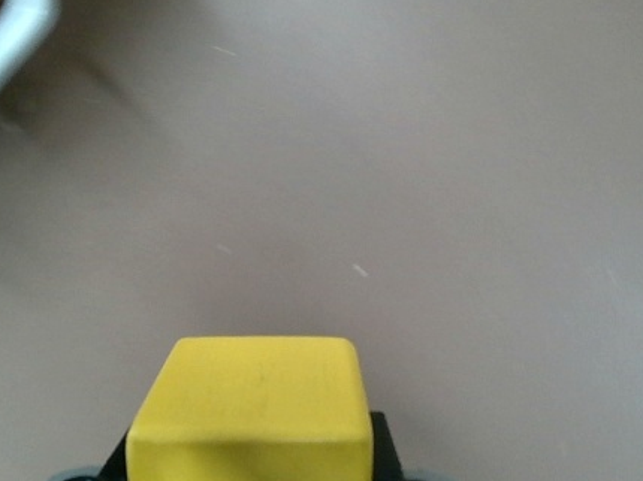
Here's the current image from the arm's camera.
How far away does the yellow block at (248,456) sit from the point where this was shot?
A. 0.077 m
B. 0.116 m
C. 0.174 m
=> B. 0.116 m
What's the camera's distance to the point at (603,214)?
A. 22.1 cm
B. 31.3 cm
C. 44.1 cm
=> C. 44.1 cm
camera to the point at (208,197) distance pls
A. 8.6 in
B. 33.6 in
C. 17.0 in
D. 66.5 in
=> C. 17.0 in
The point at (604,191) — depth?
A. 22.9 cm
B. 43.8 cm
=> B. 43.8 cm
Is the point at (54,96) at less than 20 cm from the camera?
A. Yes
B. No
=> B. No
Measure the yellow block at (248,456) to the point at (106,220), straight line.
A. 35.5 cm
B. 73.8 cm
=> A. 35.5 cm
